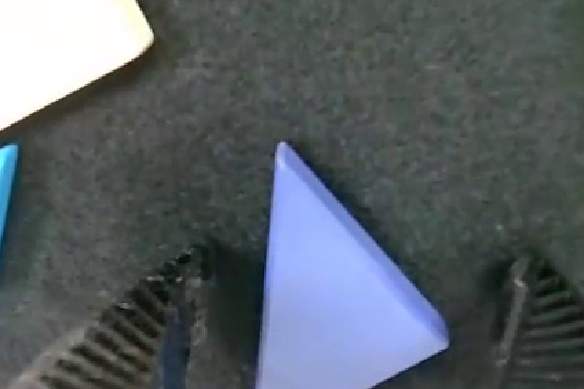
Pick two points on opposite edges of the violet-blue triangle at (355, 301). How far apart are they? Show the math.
Real size ≈ 3.3 cm
Endpoints: (263, 293), (435, 309)
Apparent size = √((435 − 263)² + (309 − 293)²) = 173 px
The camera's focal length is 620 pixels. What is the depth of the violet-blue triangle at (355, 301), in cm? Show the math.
Depth = focal length × real size / apparent size = 620 × 3.3 / 173 = 11.8 cm
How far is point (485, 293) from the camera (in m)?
0.123
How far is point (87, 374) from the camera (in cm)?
9.3
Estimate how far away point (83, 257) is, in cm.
12.0
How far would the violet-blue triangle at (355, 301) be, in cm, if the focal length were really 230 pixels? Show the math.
Depth = focal length × real size / apparent size = 230 × 3.3 / 173 = 4.4 cm
